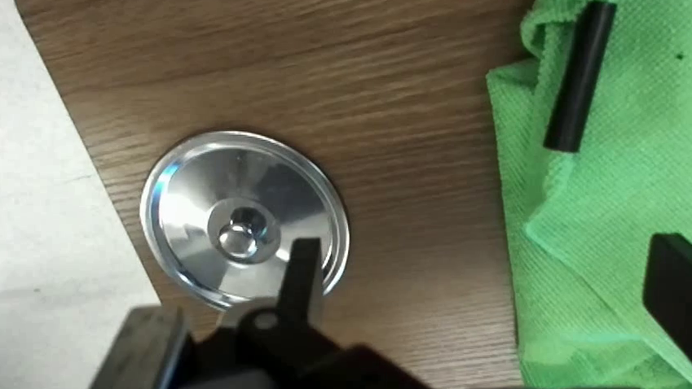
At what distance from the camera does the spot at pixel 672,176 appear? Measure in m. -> 0.220
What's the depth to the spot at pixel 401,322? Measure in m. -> 0.308
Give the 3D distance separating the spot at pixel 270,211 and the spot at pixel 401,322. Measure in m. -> 0.089
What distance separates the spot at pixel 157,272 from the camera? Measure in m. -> 0.321
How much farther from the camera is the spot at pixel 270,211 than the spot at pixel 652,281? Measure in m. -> 0.134
